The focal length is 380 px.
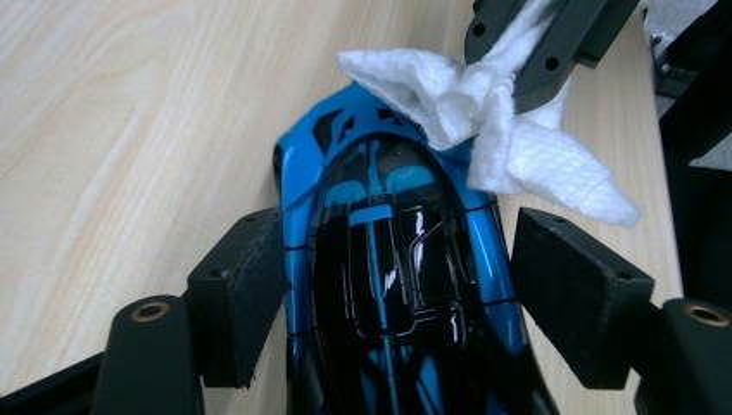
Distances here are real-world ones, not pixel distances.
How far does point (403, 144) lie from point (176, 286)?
3.58 inches

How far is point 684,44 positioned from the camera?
1.068 metres

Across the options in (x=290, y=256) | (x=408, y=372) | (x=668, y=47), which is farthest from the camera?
(x=668, y=47)

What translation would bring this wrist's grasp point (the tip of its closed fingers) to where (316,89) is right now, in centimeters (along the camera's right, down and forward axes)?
(-3.1, -6.0, 5.2)

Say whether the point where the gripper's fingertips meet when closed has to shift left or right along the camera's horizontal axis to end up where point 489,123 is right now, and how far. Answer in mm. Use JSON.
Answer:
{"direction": "right", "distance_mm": 19}

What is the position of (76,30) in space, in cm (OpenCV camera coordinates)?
(-13.0, -7.9, 16.7)

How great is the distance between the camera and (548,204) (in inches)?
5.93

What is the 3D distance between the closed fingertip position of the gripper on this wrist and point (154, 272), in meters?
0.085

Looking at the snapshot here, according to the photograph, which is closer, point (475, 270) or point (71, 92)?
point (475, 270)

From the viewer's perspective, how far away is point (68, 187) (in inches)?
5.42

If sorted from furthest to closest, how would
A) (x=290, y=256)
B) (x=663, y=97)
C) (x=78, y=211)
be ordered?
(x=663, y=97) > (x=78, y=211) > (x=290, y=256)

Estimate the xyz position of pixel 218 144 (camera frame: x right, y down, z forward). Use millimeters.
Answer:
(-59, -26, 151)

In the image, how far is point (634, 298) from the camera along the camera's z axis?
0.200 ft

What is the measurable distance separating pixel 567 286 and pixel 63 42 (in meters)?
0.213

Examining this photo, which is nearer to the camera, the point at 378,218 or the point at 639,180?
the point at 378,218

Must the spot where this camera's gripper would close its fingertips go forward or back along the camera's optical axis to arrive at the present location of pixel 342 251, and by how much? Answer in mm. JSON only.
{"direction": "back", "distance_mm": 29}

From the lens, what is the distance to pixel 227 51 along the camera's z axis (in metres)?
0.170

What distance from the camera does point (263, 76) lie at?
166 millimetres

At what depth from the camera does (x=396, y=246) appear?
0.082 meters

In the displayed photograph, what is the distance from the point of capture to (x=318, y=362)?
0.266 ft

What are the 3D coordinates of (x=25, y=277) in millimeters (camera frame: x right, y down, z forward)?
(-114, 23, 124)

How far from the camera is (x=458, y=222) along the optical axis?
8.7 cm

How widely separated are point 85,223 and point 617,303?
0.522 feet

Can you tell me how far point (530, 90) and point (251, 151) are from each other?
10.6 cm

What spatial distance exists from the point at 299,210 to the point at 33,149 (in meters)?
0.119

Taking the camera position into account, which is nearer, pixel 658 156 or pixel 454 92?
pixel 454 92
